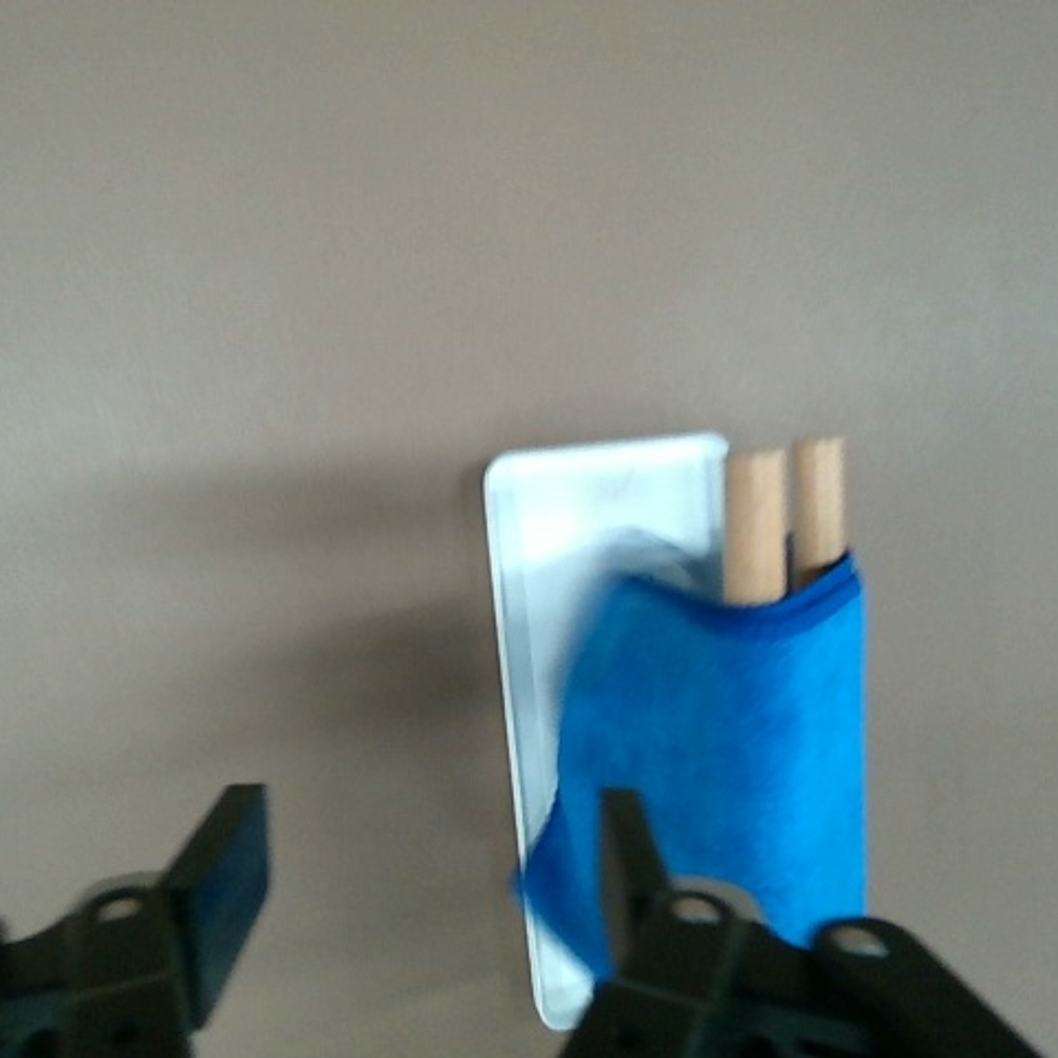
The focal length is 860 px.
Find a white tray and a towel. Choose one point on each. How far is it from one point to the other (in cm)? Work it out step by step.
White tray: pixel (583, 512), depth ≈ 34.8 cm
Towel: pixel (726, 710), depth ≈ 23.3 cm
Offset across the image ≈ 6.3 cm
Depth offset = 34.8 - 23.3 = 11.5 cm
Distance = √(offset across the image² + depth offset²) = √(6.3² + 11.5²) = 13.1 cm
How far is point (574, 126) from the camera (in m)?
0.343
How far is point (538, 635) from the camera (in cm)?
34.7
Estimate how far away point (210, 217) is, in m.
0.308
